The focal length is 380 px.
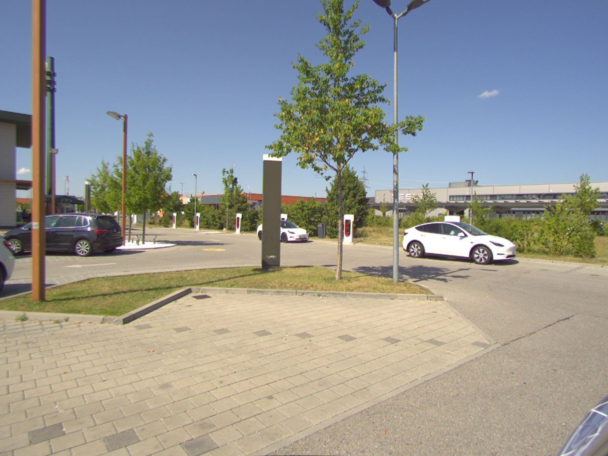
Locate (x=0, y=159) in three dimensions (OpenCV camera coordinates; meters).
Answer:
(-25.37, -5.54, 31.25)

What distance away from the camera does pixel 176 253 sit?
49.5 ft

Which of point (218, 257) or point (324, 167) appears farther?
point (218, 257)

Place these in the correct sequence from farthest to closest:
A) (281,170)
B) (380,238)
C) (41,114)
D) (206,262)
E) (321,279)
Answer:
(380,238) > (206,262) > (281,170) > (321,279) > (41,114)

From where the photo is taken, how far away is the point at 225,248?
57.5ft

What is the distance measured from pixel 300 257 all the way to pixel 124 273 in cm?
676

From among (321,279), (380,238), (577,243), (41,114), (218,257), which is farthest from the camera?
(380,238)

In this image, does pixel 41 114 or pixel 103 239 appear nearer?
pixel 41 114

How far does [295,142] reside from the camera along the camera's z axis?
846 cm

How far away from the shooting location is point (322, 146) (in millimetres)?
8177

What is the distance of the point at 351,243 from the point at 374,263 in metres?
10.3

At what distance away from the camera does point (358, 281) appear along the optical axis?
8658 millimetres

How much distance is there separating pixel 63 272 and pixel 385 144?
8.77m

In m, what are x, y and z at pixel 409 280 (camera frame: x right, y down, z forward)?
(2.46, 1.17, 8.83)

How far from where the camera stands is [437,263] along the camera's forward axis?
14.0 meters

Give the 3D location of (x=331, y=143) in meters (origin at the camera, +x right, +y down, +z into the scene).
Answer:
(0.67, -2.03, 9.34)

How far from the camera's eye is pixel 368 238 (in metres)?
27.0

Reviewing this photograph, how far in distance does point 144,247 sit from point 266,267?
30.0 ft

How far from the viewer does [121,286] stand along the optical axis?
25.1ft

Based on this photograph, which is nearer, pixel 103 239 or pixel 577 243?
pixel 103 239

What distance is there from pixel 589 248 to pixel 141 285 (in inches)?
698

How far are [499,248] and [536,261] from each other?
220cm

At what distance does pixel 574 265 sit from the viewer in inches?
559
